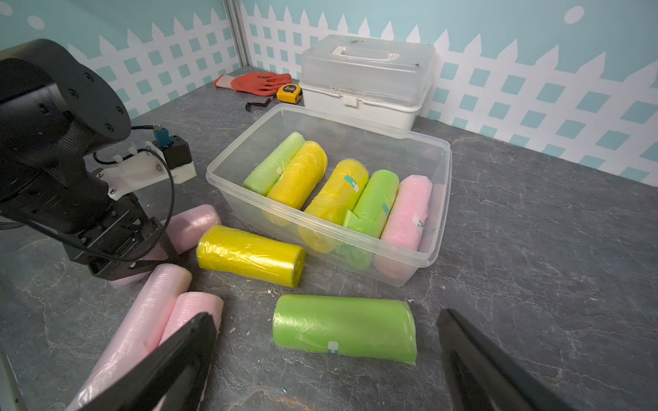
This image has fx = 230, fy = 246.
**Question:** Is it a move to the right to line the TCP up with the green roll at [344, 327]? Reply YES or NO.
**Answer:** YES

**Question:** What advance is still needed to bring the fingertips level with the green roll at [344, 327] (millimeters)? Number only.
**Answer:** 90

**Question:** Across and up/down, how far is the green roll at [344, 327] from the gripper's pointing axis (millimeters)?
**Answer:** 19 to the right and 122 down

